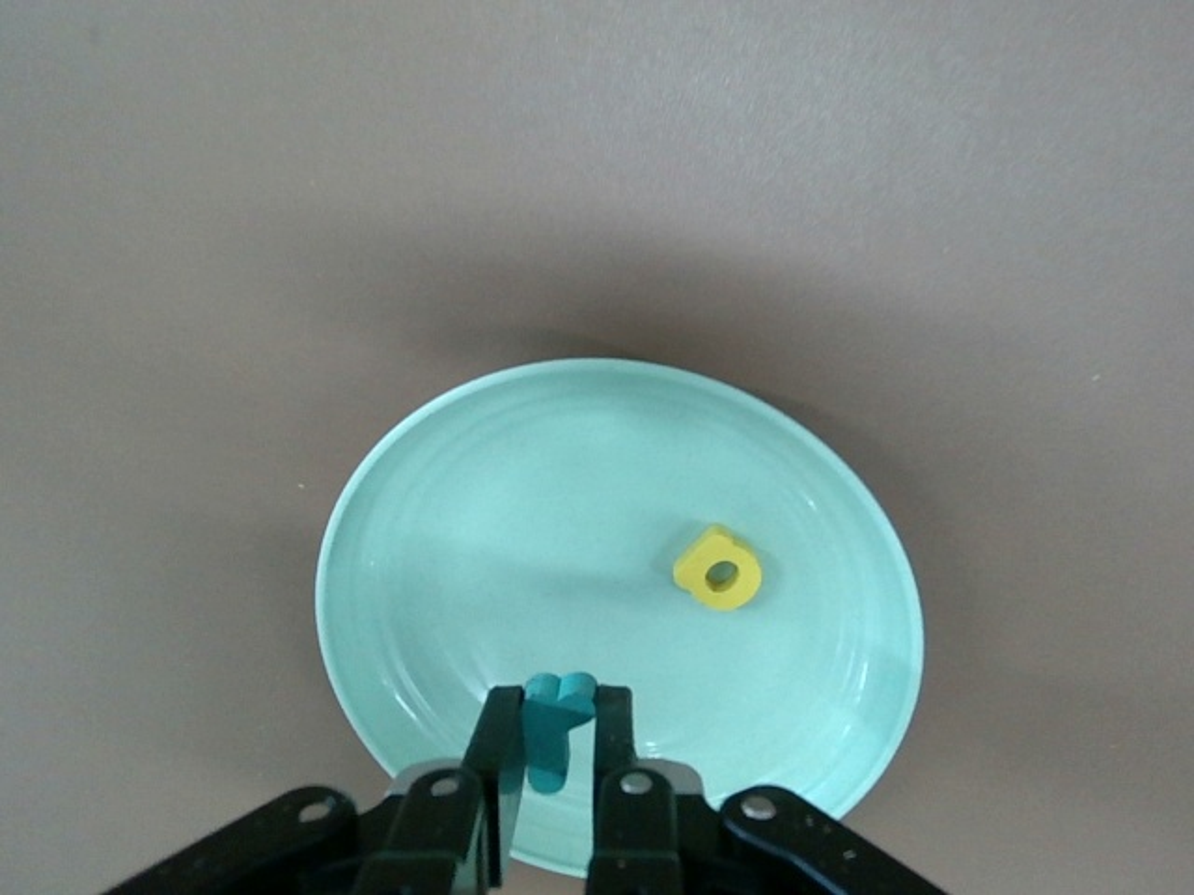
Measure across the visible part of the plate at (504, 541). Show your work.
Real span ≈ 18.8 cm
Opposite edges: (322, 548), (918, 606)
Span in pixels = √((918 − 322)² + (606 − 548)²) = 599 px
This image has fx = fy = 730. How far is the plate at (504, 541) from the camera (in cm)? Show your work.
Distance from the camera = focal length × real span / span in pixels = 730 × 18.8 / 599 = 22.9 cm
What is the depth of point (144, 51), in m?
0.21
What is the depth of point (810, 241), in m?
0.21
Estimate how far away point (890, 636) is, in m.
0.23
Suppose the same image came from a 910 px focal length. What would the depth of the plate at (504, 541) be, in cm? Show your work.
Distance from the camera = focal length × real span / span in pixels = 910 × 18.8 / 599 = 28.6 cm
